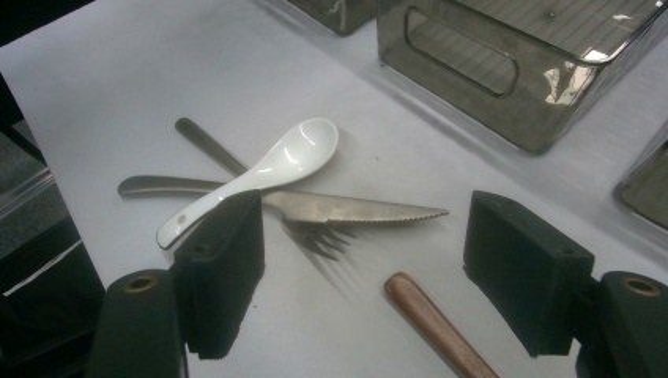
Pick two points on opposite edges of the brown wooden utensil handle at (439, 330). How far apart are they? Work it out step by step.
Real size ≈ 1.4 cm
Edge pixels: (430, 339), (450, 321)
Size in the image = √((450 - 430)² + (339 - 321)²) = 27 px
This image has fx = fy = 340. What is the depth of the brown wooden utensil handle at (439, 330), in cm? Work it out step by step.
Distance = focal length × real size / size in the image = 340 × 1.4 / 27 = 17.6 cm
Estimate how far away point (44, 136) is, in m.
0.298
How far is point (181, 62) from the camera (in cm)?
32.2
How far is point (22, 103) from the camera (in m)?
0.324
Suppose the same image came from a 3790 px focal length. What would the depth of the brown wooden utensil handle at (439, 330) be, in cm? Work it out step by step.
Distance = focal length × real size / size in the image = 3790 × 1.4 / 27 = 196.5 cm
